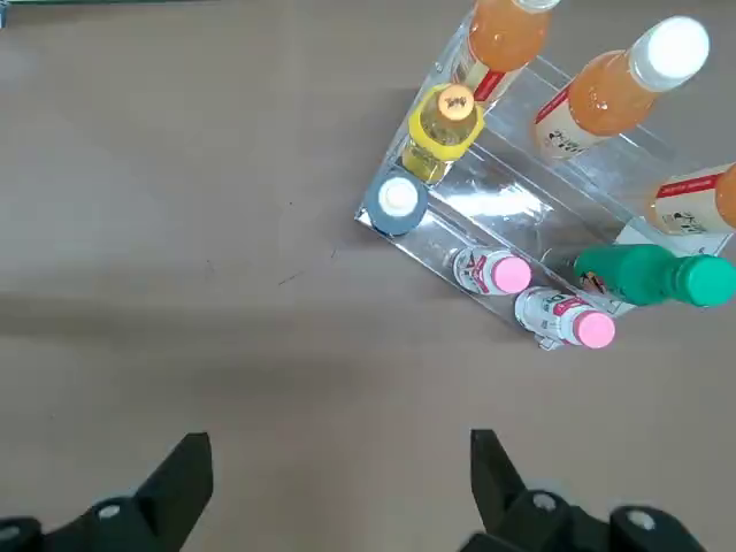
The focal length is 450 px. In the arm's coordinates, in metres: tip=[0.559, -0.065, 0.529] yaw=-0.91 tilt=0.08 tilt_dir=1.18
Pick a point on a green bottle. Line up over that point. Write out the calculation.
Green bottle: at (642, 275)
Going straight down, the gripper lands at: (379, 298)
Gap right in the picture ≈ 0.264 m
Gap up in the picture ≈ 0.040 m
Picture right, in the arm's axes = (cos(yaw), sin(yaw)) = (cos(-0.91), sin(-0.91)) = (0.614, -0.790)
Picture up, in the arm's axes = (-sin(yaw), cos(yaw)) = (0.790, 0.614)
Move = gap right × picture right + gap up × picture up = 0.264 × (0.614, -0.790) + 0.040 × (0.790, 0.614) = (0.194, -0.184) m
New position = tip + move = (0.559, -0.065) + (0.194, -0.184) = (0.753, -0.249) m
Length of the move = √(0.194² + (-0.184)²) = 0.267 m
Lined up before moving (within 0.02 m)? 0.267 ≥ 0.02, so no
